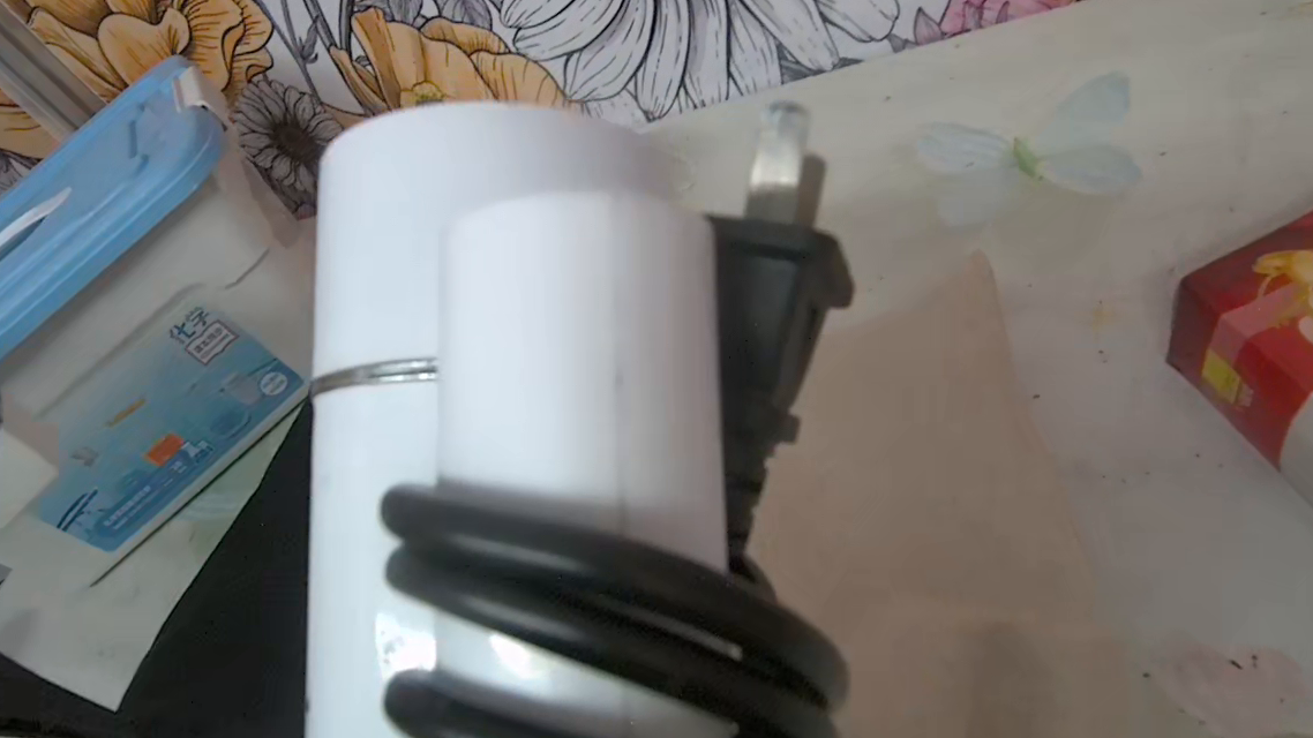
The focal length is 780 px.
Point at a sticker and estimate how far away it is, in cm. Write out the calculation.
Pixel: (196, 389)
Endpoints: (47, 518), (251, 338)
Apparent size = √((251 - 47)² + (518 - 338)²) = 272 px
Physical size ≈ 17.1 cm
Distance from the camera = focal length × physical size / apparent size = 780 × 17.1 / 272 = 49.0 cm
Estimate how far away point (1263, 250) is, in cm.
27.0
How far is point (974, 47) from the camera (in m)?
0.47
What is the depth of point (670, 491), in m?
0.08
